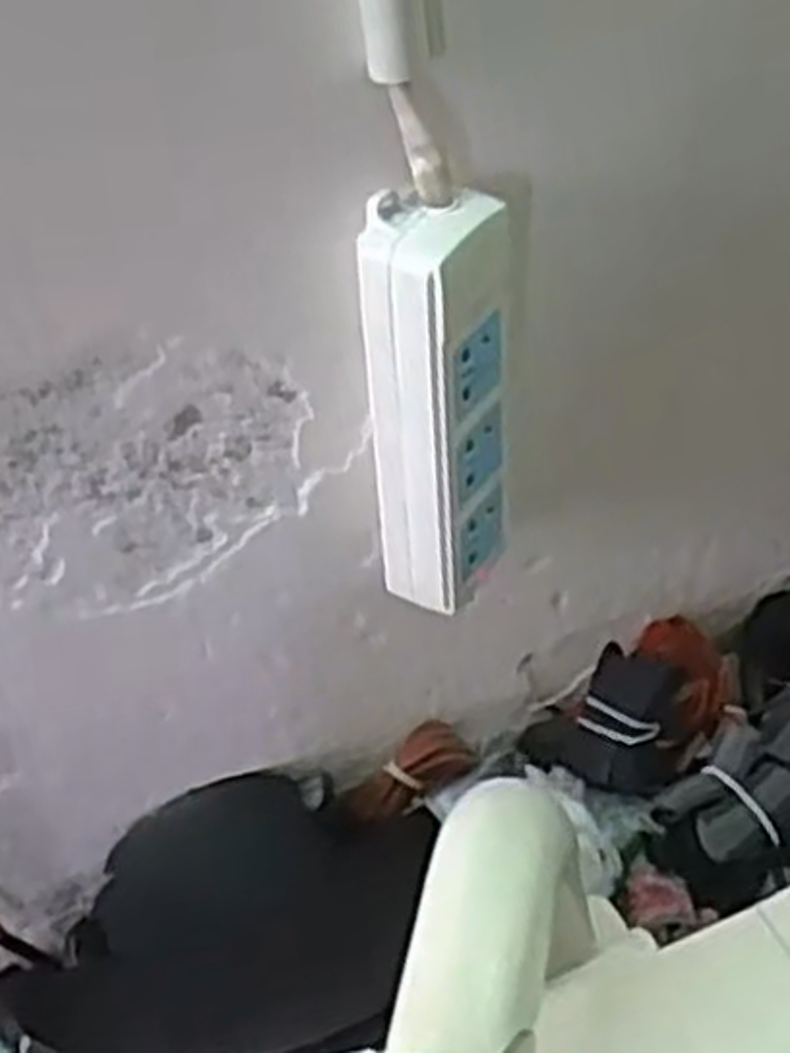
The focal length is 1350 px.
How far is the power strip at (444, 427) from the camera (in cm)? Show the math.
Edges: (434, 206), (434, 611)
Physical size ≈ 15.4 cm
Size in pixels = 611 − 206 = 405 px
Distance from the camera = focal length × physical size ÷ size in pixels = 1350 × 15.4 ÷ 405 = 51.3 cm
